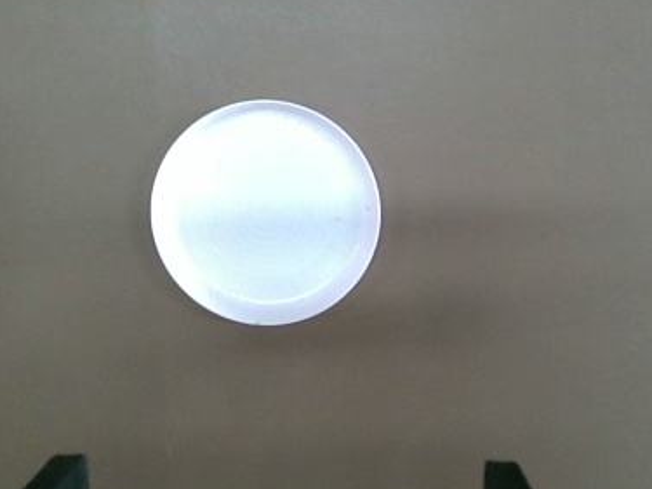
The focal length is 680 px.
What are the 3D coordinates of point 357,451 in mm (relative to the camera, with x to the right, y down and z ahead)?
(29, 188, 614)

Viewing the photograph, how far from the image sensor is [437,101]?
0.547m

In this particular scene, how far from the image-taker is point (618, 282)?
0.584 metres

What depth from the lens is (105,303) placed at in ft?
1.901

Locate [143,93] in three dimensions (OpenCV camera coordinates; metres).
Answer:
(-0.147, -0.122, 0.541)

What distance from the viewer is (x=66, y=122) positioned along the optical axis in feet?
1.789

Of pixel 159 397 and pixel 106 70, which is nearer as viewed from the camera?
pixel 106 70

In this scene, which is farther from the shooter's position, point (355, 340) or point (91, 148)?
point (355, 340)

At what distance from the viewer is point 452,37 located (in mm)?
536

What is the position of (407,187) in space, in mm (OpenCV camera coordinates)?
(68, -48, 562)

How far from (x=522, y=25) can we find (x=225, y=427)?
0.427 meters

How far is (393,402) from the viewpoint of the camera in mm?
604

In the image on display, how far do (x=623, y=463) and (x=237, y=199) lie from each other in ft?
1.411

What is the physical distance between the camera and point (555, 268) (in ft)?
1.904

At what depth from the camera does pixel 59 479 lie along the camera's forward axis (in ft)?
0.452

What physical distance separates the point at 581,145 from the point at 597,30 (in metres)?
0.093

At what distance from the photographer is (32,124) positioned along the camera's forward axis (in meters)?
0.544

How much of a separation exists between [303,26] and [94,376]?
1.143 feet

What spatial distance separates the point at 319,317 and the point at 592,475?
29.9 centimetres

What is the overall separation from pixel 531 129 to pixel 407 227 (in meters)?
0.130
